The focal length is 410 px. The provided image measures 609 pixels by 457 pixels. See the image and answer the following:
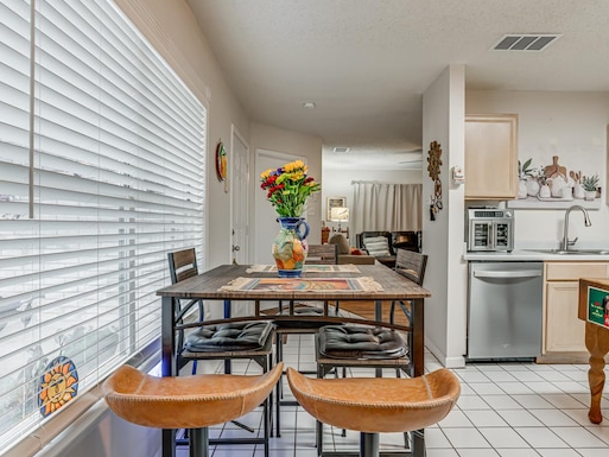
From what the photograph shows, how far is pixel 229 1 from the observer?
2.28 m

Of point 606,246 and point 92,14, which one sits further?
point 606,246

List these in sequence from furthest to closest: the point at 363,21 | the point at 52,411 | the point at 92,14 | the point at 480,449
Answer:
the point at 363,21
the point at 480,449
the point at 92,14
the point at 52,411

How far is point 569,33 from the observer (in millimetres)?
2606

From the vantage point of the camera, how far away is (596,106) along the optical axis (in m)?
3.72

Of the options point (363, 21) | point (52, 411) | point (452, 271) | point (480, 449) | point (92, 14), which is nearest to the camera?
point (52, 411)

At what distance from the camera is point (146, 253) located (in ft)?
6.06

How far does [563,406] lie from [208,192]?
2.66 metres

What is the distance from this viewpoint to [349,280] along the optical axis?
1746 millimetres

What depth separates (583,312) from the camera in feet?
7.23

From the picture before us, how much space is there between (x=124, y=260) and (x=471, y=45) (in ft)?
8.60

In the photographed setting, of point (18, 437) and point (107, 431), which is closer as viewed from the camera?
point (18, 437)

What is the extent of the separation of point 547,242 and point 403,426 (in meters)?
3.40

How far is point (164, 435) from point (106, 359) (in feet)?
1.21

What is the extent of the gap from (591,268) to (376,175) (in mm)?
6306

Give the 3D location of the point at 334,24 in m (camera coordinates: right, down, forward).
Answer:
(0.18, -1.27, 2.51)

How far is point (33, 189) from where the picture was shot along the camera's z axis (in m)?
1.05

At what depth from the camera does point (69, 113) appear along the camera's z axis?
1207 mm

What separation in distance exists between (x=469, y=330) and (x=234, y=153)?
266 centimetres

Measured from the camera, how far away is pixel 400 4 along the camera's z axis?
227 cm

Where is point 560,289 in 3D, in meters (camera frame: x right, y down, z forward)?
(2.02, 0.48, 3.19)

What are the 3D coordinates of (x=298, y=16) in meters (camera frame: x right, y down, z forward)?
(-0.04, -1.27, 2.42)

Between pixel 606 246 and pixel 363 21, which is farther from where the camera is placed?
pixel 606 246
